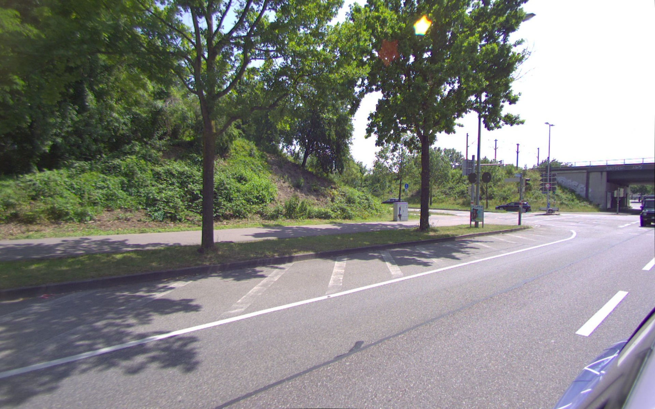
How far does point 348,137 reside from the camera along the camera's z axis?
25.8 meters

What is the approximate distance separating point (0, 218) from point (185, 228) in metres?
5.39

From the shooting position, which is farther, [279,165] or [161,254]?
[279,165]

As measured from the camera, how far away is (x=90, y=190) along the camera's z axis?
43.1 ft

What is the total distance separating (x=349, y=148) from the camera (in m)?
25.9

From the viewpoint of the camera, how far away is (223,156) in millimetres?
21216

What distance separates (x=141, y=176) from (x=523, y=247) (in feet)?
51.3

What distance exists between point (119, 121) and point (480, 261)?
17710 millimetres

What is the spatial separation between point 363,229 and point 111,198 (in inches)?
407

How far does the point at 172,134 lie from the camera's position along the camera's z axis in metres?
20.6

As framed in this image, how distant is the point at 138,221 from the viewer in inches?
506

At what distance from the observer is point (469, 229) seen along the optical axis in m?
16.5

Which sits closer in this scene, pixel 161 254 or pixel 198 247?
pixel 161 254

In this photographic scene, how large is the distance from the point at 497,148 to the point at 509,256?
258 ft

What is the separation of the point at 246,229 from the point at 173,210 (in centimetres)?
312

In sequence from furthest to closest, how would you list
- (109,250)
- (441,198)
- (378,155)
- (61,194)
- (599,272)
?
(441,198) > (378,155) > (61,194) > (109,250) > (599,272)

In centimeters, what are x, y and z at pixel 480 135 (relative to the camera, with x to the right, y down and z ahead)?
(850, -342, 1833)

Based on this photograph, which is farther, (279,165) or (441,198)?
(441,198)

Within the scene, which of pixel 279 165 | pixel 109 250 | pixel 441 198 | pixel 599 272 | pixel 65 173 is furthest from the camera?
pixel 441 198

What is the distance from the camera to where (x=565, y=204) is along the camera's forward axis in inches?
2027

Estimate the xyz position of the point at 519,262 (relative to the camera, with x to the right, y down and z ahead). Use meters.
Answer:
(4.89, 1.48, 8.43)

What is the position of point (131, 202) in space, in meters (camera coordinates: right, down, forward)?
(-7.69, 0.10, 13.57)

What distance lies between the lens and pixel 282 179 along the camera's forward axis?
73.3 ft
